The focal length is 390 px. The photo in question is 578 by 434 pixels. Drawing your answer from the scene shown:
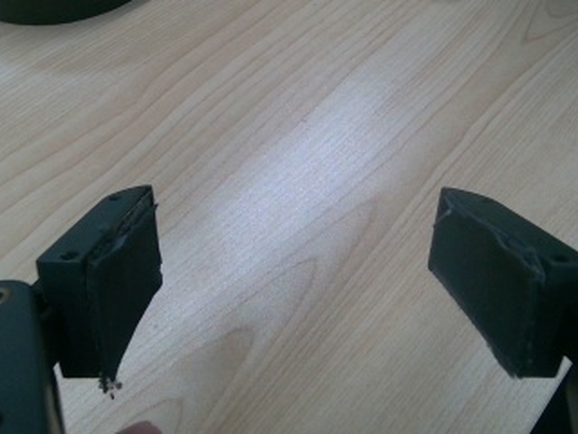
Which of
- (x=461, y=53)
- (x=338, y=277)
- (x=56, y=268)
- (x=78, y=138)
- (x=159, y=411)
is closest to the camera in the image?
(x=56, y=268)

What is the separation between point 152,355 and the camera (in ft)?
0.489

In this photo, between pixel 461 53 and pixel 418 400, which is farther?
pixel 461 53

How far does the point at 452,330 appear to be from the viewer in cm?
16.0

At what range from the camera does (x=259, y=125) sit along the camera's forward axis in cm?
19.4

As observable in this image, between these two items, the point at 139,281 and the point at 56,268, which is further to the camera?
the point at 139,281

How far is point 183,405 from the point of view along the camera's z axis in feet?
0.468

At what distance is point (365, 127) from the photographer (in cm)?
19.7

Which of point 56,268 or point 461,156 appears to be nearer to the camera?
point 56,268

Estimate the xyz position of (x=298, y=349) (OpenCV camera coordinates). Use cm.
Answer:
(0.4, 5.2, 15.3)

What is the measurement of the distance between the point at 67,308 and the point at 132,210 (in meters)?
0.028

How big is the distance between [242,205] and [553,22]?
0.212 metres

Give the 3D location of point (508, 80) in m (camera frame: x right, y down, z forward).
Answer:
(0.117, -0.073, 0.214)

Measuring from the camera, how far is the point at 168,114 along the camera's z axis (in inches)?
7.66

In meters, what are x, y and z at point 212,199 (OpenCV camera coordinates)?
(-0.035, -0.008, 0.177)

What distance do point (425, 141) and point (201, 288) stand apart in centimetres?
12.7

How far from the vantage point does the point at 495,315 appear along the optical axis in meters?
0.084

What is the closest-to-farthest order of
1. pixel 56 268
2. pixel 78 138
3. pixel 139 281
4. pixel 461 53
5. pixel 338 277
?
pixel 56 268
pixel 139 281
pixel 338 277
pixel 78 138
pixel 461 53

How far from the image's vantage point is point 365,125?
0.647 ft

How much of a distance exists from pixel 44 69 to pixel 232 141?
0.114 meters

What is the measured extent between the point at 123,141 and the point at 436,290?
15.8cm

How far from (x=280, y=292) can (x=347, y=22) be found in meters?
0.161

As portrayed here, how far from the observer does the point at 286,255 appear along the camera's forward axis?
0.551ft
